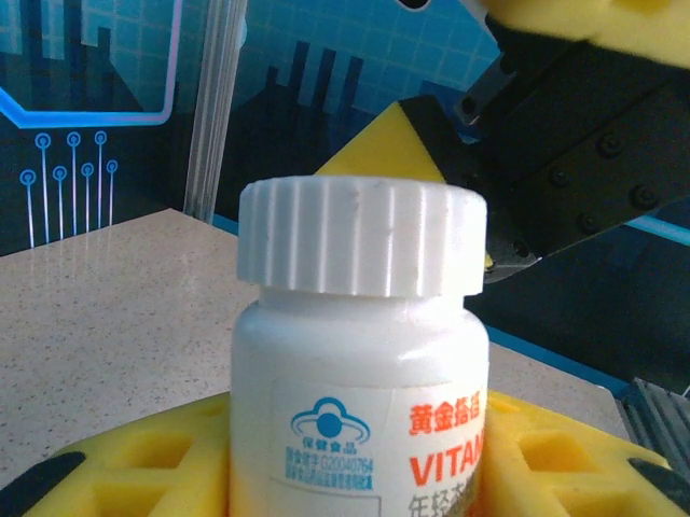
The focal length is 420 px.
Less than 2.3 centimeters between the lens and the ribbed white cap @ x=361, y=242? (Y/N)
N.
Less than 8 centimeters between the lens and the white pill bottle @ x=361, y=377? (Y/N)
Y.
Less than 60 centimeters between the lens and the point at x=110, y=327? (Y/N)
Y.
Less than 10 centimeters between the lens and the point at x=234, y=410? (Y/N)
Y.
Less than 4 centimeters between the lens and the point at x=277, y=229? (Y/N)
N.
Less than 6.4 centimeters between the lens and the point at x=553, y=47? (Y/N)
N.
